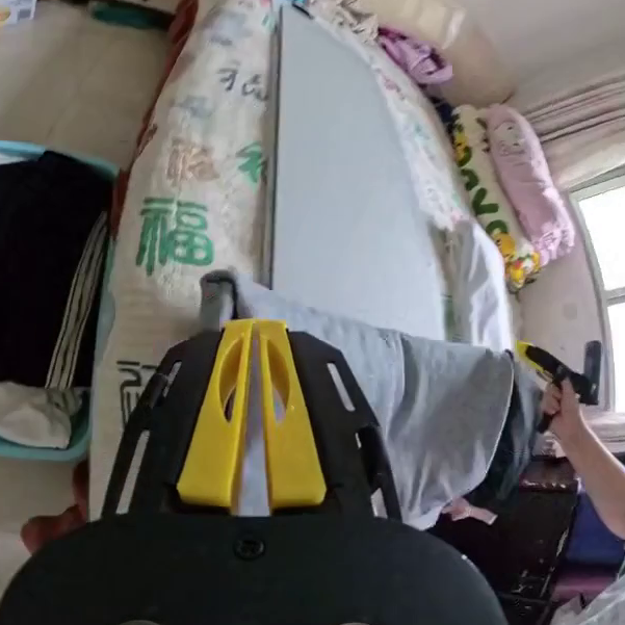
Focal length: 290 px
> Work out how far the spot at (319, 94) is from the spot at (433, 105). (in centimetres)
117.6cm.
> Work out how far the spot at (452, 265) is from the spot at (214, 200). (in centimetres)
57.1cm.
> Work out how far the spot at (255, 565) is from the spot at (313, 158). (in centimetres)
45.5cm.
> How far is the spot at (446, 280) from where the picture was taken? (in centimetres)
62.8cm.
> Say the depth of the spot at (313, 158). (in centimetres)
40.3cm.
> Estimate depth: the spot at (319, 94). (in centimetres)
49.4cm.
